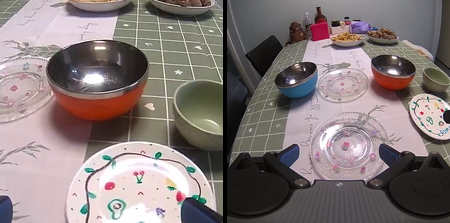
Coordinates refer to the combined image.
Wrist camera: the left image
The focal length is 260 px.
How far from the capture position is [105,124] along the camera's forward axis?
1.143 ft

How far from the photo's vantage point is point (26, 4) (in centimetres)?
75.1

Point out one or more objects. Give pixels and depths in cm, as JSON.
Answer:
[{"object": "green bowl", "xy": [211, 115], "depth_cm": 33.8}]

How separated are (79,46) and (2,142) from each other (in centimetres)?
17.2

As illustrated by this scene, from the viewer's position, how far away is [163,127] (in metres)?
0.342

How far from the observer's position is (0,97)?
1.309ft

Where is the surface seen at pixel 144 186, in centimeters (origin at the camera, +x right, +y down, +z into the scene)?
(3.6, 7.9, 26.9)

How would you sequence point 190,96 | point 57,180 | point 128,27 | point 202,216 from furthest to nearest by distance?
point 128,27, point 190,96, point 57,180, point 202,216

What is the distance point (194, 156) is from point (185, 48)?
0.905 ft

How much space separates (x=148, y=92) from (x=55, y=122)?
0.486ft

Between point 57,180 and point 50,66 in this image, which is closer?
point 57,180

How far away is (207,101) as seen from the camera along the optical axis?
335 mm

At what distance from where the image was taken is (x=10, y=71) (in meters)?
0.452

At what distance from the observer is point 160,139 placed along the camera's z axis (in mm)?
326

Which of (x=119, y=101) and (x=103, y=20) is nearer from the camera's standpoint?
(x=119, y=101)

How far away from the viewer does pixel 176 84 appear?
16.29 inches

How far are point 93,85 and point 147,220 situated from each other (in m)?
0.198

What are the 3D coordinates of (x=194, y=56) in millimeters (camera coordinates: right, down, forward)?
(162, -109, 483)
